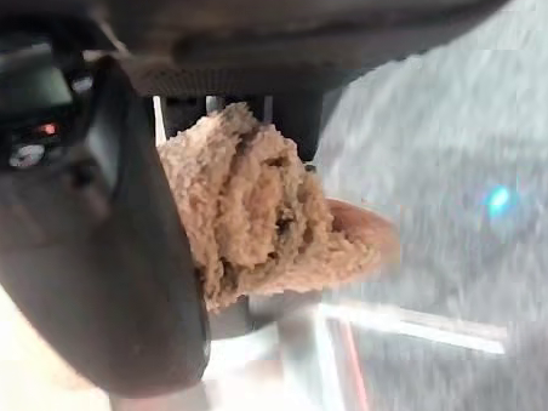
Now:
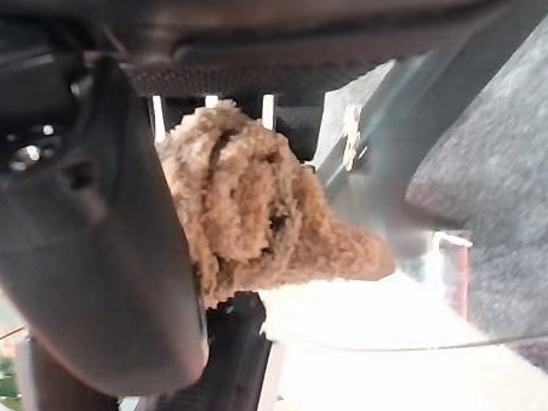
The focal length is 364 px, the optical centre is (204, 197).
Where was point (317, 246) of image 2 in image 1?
moved
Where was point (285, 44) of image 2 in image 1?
on the gripper
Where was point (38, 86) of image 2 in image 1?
on the gripper
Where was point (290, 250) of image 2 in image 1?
moved
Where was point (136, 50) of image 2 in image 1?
on the gripper
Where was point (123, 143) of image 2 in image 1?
on the gripper
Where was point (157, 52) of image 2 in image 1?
on the gripper
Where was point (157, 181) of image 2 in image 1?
on the gripper
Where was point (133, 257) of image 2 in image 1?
on the gripper
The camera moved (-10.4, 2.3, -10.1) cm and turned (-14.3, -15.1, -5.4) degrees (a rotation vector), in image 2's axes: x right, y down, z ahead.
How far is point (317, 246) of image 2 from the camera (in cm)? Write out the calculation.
Same point in image 1: it moved, so can't triangulate
Depth ≈ 10.2 cm
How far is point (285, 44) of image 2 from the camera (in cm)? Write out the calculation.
Same point in image 1: it moves with the camera, so can't triangulate
Depth ≈ 5.9 cm
